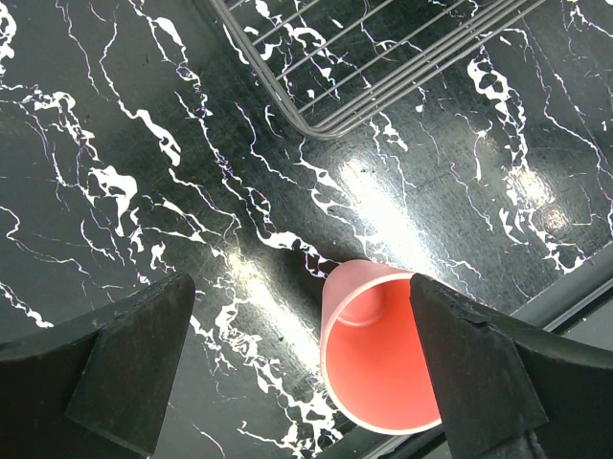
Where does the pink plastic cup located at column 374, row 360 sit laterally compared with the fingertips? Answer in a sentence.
The lateral move that lines the hand up with the pink plastic cup located at column 374, row 360 is 4.9 cm to the right.
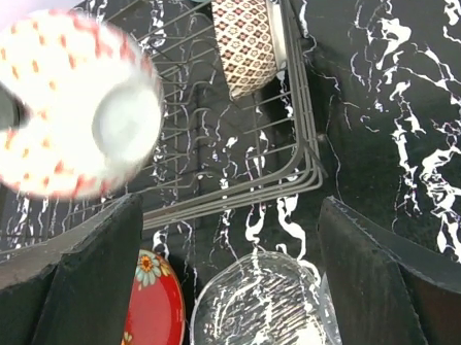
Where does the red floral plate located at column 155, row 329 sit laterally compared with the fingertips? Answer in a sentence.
The lateral move that lines the hand up with the red floral plate located at column 155, row 329 is 8.0 cm to the left.
